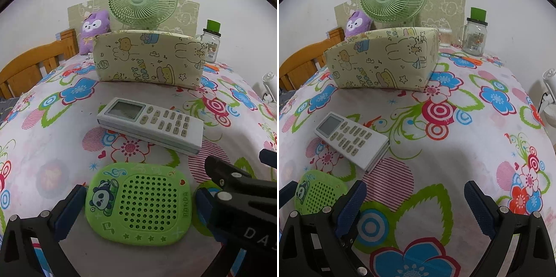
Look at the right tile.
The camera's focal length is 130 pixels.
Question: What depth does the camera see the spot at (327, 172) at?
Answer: It's about 13.4 centimeters away.

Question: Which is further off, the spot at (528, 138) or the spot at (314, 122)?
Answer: The spot at (314, 122).

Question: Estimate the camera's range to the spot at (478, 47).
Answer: It's about 32.8 centimeters away.

